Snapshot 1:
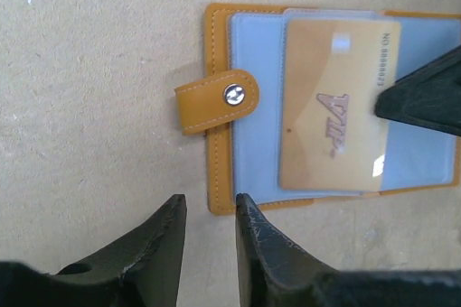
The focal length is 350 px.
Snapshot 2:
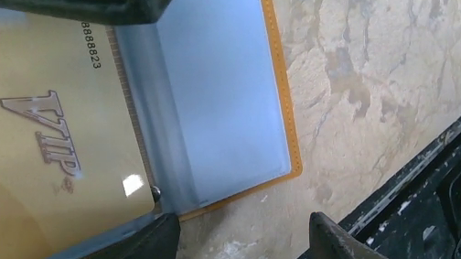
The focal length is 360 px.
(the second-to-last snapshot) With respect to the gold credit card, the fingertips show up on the left side of the frame.
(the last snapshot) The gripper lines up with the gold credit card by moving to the left.
